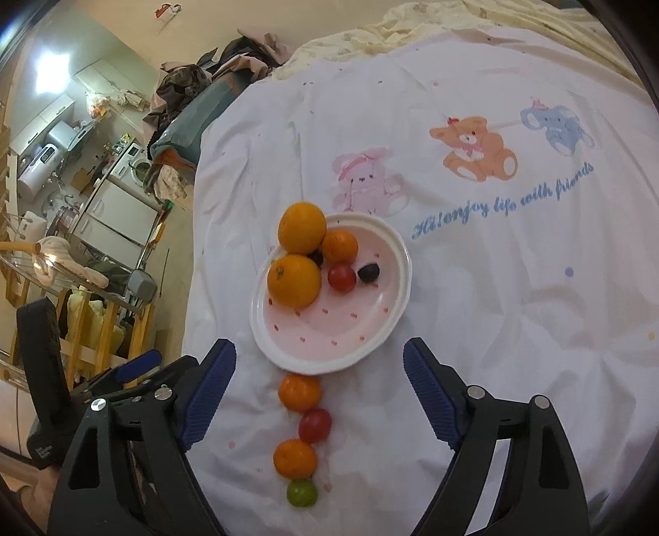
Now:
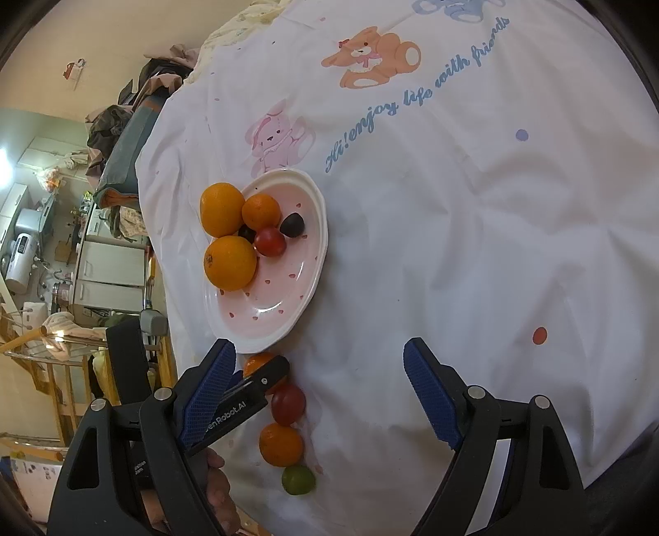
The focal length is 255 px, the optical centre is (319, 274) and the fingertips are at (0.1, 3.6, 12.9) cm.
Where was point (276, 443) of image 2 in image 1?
[294, 457]
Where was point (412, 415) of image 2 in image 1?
[439, 456]
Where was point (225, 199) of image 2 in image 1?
[312, 222]
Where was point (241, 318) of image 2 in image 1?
[287, 335]
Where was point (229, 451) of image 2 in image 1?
[227, 452]
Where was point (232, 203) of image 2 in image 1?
[318, 229]
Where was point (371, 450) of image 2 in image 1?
[392, 477]
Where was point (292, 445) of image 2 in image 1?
[307, 462]
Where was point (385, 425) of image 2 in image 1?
[411, 459]
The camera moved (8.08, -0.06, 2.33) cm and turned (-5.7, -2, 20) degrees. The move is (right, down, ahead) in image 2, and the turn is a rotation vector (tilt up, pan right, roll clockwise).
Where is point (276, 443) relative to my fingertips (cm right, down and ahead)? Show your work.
In image 1: (294, 457)
Lens distortion: too large to triangulate
Depth by eye: about 18.5 cm
Right of the camera: about -3.8 cm
Down from the camera: about 14.8 cm
From the fingertips = (right, down, depth) - fingertips = (-3.8, 14.8, 18.5) - (0.1, 3.6, 12.9) = (-3.9, 11.2, 5.6) cm
Would the fingertips close on that exact spot? no
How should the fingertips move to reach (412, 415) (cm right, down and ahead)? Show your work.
In image 1: (439, 456)
Lens distortion: too large to triangulate
Depth by eye: about 13.4 cm
Right of the camera: about 5.8 cm
Down from the camera: about 8.8 cm
From the fingertips = (right, down, depth) - fingertips = (5.8, 8.8, 13.4) - (0.1, 3.6, 12.9) = (5.7, 5.2, 0.5) cm
Would the fingertips close on that exact spot? no
